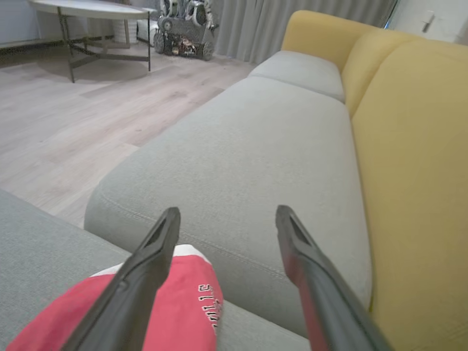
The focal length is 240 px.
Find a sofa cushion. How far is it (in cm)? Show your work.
Position in the image: (302, 73)
Opposite edges: (264, 61), (341, 82)
Size in the image = √((341 − 264)² + (82 − 61)²) = 80 px
Real size ≈ 50.8 cm
Depth = focal length × real size ÷ size in the image = 240 × 50.8 ÷ 80 = 152.4 cm
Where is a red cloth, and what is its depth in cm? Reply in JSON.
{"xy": [185, 313], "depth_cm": 23.5}
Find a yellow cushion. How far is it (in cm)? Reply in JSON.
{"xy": [443, 121], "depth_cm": 42.8}
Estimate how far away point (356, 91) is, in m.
1.181
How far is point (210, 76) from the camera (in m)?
2.343
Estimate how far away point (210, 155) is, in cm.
53.9
